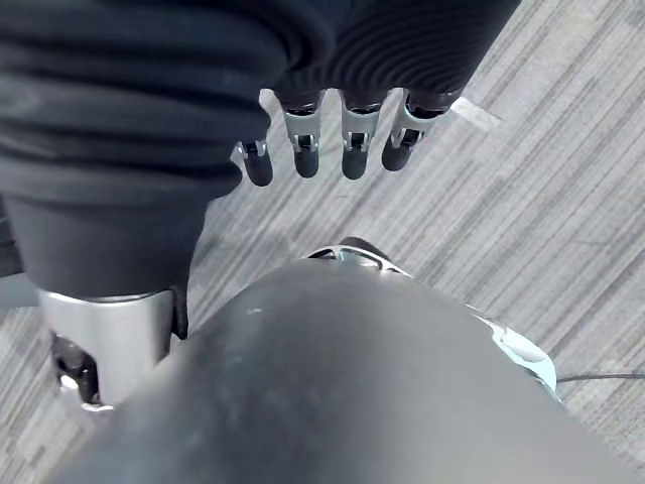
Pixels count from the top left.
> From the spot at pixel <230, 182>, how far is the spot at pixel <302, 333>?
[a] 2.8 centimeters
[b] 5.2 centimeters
[b] 5.2 centimeters
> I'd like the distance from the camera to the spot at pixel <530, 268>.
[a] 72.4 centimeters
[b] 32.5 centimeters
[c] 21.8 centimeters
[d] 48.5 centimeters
[d] 48.5 centimeters
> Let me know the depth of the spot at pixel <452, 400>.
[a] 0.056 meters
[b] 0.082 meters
[b] 0.082 meters
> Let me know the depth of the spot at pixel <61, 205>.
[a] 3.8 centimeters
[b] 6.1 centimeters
[b] 6.1 centimeters
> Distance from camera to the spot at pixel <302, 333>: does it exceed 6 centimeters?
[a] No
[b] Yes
[b] Yes
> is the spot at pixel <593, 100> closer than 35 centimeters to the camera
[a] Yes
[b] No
[b] No
